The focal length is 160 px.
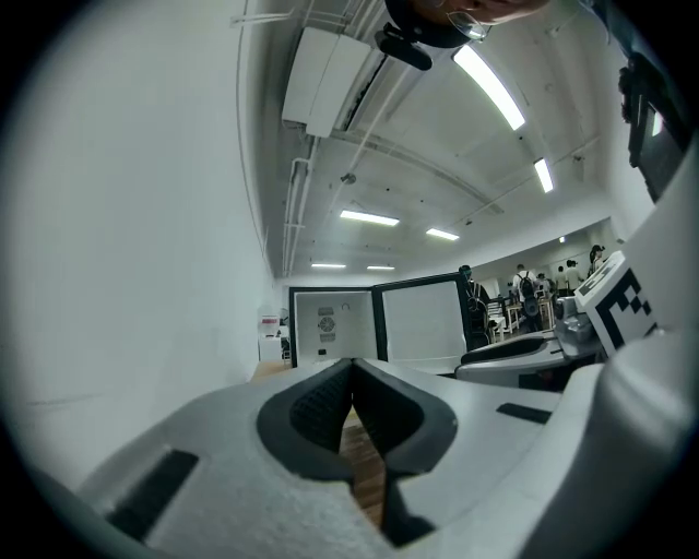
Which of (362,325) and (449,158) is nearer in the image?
(362,325)

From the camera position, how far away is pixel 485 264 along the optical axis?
445.1 cm

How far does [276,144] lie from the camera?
5.870 ft

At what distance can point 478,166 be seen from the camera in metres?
2.259

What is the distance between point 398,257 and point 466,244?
8.086 feet

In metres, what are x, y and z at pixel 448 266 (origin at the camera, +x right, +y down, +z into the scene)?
(3.320, -0.376, 5.071)

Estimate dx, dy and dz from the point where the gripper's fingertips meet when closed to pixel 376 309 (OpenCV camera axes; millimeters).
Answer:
(117, 95, 655)

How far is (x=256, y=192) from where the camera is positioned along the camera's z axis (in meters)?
1.655

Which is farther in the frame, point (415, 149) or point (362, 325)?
point (415, 149)

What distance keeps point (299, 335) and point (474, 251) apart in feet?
19.616

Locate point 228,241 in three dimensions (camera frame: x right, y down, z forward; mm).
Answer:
(-764, -230, 897)

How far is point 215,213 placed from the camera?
65.8 cm

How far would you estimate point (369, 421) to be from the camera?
0.262 ft

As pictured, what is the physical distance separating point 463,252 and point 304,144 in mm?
5524

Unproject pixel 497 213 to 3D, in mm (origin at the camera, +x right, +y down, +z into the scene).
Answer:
(4233, -1857, 3612)

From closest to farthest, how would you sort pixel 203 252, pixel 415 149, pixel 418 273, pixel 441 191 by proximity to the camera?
pixel 203 252
pixel 415 149
pixel 441 191
pixel 418 273

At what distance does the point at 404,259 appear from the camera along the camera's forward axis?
5.871m

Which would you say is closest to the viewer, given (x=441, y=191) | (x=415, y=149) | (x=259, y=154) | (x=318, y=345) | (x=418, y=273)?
(x=318, y=345)

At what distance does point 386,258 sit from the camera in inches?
237.41

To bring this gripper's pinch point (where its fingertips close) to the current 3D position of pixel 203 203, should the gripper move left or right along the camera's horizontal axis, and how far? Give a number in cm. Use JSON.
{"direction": "left", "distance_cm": 61.5}

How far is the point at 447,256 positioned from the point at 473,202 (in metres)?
2.093

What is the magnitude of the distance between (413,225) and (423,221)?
0.308m

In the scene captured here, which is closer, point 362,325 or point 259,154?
point 362,325

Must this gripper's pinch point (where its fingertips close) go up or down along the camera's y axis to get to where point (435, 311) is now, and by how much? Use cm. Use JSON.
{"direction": "down", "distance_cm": 9.2}

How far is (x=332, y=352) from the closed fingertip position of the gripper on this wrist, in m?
0.857

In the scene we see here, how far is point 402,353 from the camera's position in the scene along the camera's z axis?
2.221 feet

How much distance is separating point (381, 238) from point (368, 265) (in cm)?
124.6
